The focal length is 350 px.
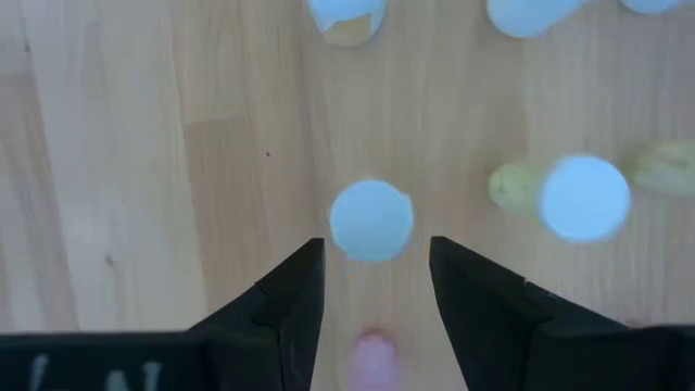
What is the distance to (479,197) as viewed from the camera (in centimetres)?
17.1

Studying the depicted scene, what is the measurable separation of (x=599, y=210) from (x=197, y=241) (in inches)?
8.50

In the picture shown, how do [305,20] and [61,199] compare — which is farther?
[61,199]

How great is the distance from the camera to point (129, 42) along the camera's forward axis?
222 millimetres

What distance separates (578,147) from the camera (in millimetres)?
165

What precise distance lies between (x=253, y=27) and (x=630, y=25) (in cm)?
19.6

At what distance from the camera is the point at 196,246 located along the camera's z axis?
23.0 cm

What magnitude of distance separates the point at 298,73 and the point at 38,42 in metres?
0.17

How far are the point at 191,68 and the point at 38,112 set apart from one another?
0.362ft

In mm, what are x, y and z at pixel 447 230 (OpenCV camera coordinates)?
(49, 18, 173)

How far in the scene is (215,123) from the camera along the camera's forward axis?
0.728ft

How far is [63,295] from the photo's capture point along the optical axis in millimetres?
242

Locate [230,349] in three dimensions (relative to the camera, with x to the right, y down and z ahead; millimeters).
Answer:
(-13, 17, 38)

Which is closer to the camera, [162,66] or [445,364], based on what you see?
[445,364]

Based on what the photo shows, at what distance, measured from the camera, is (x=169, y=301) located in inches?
9.25

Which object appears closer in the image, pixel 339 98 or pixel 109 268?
pixel 339 98

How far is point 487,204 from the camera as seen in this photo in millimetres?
170

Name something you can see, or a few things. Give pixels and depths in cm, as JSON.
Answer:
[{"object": "white-capped bottle", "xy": [371, 219], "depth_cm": 11.3}, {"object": "yellowish bottle", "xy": [581, 196], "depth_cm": 10.8}]
